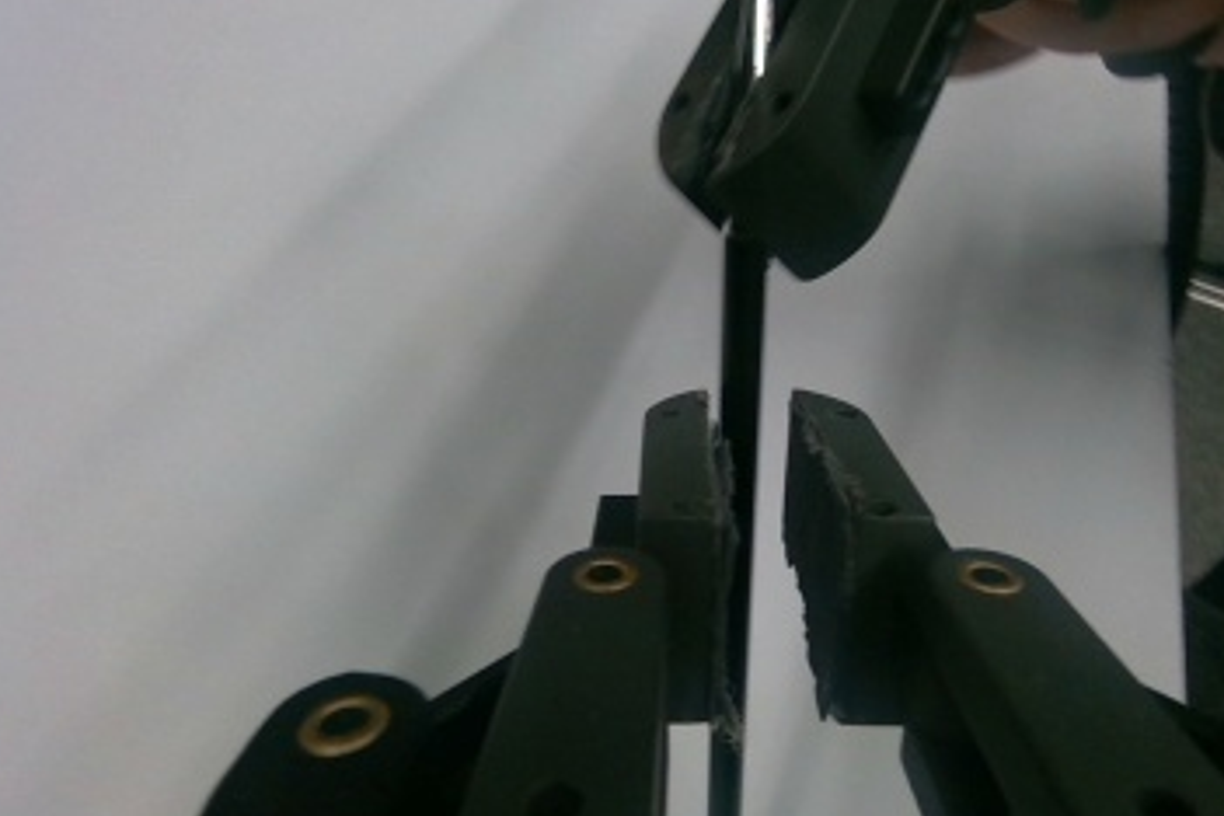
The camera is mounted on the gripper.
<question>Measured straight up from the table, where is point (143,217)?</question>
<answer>0.000m</answer>
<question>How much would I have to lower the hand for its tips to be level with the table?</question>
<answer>0.090m</answer>
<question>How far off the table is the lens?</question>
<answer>0.189m</answer>
